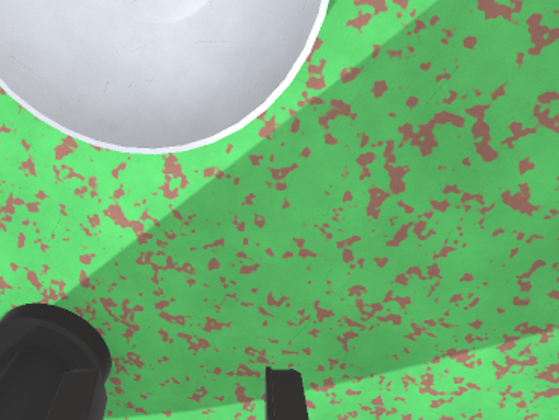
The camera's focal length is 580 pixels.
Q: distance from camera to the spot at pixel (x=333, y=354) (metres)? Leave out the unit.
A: 0.391
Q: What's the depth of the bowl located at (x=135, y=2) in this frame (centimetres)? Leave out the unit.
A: 29.6
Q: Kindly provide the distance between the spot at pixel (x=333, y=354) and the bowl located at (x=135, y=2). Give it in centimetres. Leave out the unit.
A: 24.9
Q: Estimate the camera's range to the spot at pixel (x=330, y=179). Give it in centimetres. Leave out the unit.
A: 33.3
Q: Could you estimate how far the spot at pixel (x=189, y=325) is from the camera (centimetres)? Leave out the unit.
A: 39.4
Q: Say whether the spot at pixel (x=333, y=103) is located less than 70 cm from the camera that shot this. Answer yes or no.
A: Yes
